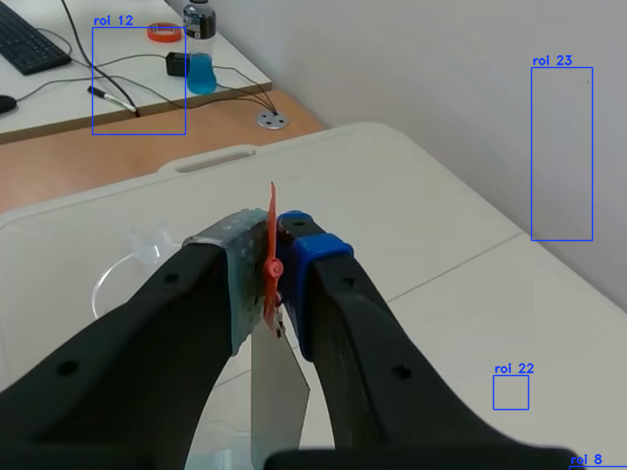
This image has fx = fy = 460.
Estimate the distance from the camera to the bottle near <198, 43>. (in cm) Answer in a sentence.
In this image, the depth of the bottle near <198, 43> is roughly 98.9 centimeters.
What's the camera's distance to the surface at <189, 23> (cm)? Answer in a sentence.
The estimated depth of the surface at <189, 23> from the camera is 94.9 centimeters.
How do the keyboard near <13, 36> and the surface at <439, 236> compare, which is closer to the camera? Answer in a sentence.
Looking at the keyboard near <13, 36> and the surface at <439, 236>, the camera sits closer to the surface at <439, 236>.
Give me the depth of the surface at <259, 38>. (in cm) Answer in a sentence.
The camera's distance to the surface at <259, 38> comes out to 115.3 centimeters.
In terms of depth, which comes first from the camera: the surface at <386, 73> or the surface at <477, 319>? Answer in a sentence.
In the comparison between the surface at <386, 73> and the surface at <477, 319>, the closer to the camera is the surface at <477, 319>.
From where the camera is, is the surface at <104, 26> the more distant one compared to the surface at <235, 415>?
Yes.
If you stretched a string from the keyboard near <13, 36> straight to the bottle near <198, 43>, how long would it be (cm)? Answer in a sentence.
Going straight from the keyboard near <13, 36> to the bottle near <198, 43> covers 51.5 centimeters.
